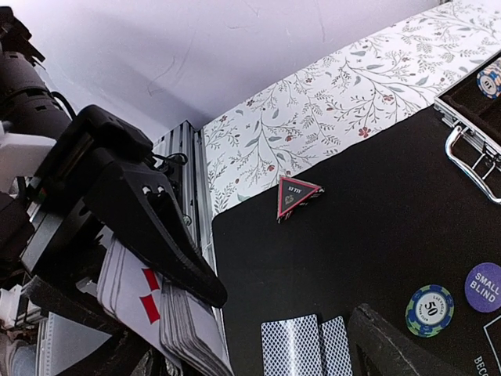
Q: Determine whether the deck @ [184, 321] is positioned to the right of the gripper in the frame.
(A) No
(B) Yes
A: (A) No
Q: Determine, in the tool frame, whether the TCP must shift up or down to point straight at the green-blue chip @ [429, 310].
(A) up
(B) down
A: (B) down
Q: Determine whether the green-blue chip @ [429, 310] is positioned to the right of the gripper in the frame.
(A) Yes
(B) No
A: (A) Yes
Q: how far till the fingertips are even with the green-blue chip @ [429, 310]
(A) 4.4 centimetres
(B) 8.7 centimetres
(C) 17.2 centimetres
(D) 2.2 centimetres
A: (A) 4.4 centimetres
